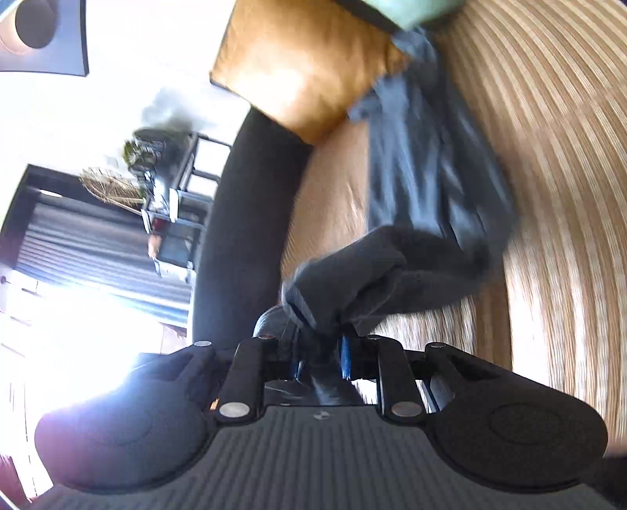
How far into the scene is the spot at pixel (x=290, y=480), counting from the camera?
39 mm

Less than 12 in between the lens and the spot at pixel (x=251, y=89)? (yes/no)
no

